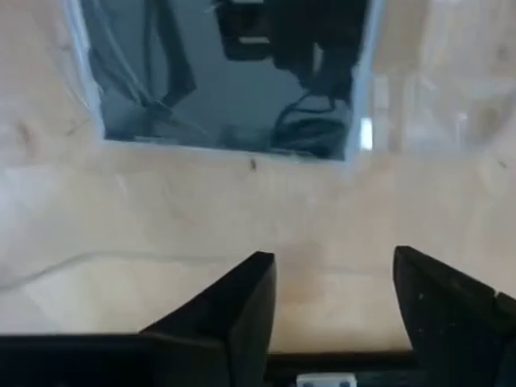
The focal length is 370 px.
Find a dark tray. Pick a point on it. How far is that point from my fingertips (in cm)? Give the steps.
Where the fingertips would meet: at (338, 260), depth ≈ 10.9 cm
Dark tray: at (233, 70), depth ≈ 18.2 cm
Ahead = object depth − fingertip depth = 18.2 − 10.9 = 7.3 cm
Right of the fingertips ≈ -4.5 cm
Down from the fingertips ≈ -8.1 cm
Straight-line distance = √(ahead² + right² + down²) = √(7.3² + (-4.5)² + (-8.1)²) = 11.8 cm
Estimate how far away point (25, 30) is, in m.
0.178
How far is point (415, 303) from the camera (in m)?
0.092
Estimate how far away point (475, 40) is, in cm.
17.5
